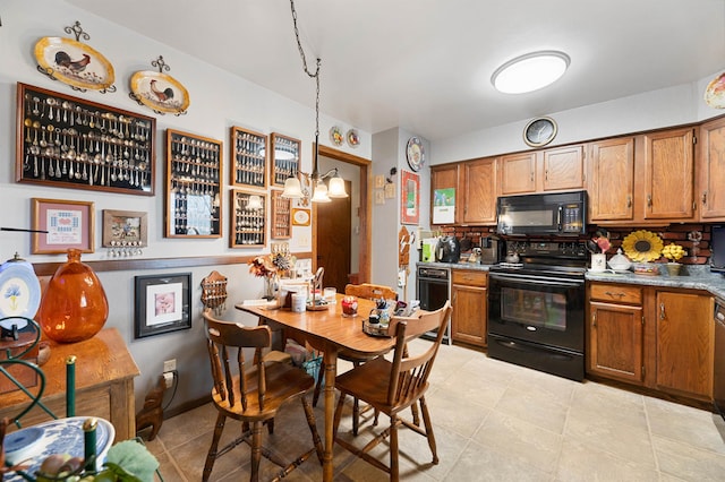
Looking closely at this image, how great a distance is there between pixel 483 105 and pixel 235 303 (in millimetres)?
2882

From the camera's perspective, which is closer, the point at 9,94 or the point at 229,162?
the point at 9,94

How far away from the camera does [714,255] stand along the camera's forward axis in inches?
97.8

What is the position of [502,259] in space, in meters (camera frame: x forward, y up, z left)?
(3.51, -0.22, -1.66)

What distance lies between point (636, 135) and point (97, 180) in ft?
13.7

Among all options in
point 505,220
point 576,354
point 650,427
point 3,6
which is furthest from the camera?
point 505,220

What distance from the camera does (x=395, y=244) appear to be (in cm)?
340

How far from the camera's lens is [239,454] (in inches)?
67.0

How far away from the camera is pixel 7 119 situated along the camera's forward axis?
1.49 m

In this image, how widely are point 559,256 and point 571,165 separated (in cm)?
95

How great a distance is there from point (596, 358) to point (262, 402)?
2.78m

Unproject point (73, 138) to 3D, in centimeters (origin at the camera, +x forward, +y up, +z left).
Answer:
(166, 57, 162)

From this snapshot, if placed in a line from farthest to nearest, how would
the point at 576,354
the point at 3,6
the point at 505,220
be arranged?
the point at 505,220, the point at 576,354, the point at 3,6

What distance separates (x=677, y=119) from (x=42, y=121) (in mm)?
4459

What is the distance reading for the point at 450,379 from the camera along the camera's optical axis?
103 inches

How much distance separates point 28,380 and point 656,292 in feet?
12.1

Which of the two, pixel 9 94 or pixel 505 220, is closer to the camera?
pixel 9 94

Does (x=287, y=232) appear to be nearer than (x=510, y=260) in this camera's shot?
Yes

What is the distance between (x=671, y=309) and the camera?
2.27 metres

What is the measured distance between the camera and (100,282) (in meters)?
1.60

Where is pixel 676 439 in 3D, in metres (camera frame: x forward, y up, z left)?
(1.85, -1.24, -1.97)

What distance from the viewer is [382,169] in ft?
11.6

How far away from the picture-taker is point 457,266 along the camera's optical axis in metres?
3.35
